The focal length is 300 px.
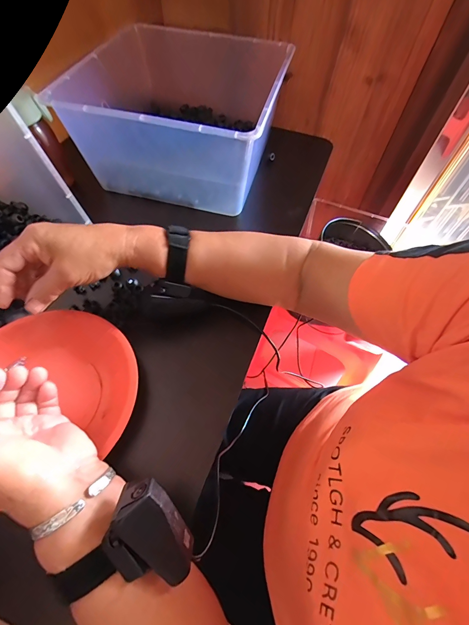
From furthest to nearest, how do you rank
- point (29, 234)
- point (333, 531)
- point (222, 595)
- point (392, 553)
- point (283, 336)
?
point (283, 336)
point (222, 595)
point (29, 234)
point (333, 531)
point (392, 553)

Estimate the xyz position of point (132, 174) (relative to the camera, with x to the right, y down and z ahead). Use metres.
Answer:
(-0.159, -0.215, 0.465)

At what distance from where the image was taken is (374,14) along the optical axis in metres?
0.494

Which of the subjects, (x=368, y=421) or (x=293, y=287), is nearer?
(x=368, y=421)

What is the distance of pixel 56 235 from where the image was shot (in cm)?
28.2

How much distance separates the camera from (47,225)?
28.4 centimetres

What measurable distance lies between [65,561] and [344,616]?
18.6 cm

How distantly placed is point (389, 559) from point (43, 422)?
0.283 m

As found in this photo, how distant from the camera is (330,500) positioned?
0.246 meters

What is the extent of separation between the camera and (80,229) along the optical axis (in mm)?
295

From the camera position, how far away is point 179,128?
0.362 meters

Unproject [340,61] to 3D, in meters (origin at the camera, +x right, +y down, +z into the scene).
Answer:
(0.203, -0.481, 0.572)

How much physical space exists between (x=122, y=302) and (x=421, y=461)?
0.350 meters

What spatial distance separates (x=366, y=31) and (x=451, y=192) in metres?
0.442

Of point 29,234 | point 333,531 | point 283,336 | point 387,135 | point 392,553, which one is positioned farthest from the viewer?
point 283,336

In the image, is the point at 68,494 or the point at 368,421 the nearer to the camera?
the point at 68,494

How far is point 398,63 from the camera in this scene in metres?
0.548

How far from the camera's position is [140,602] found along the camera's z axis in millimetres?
197

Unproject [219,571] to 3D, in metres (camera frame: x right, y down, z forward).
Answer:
(-0.020, 0.351, 0.404)

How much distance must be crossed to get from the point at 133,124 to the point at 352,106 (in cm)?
50.7

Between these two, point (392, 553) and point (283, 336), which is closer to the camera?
point (392, 553)

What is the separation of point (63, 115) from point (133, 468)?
45.7cm

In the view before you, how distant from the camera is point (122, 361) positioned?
1.093 ft
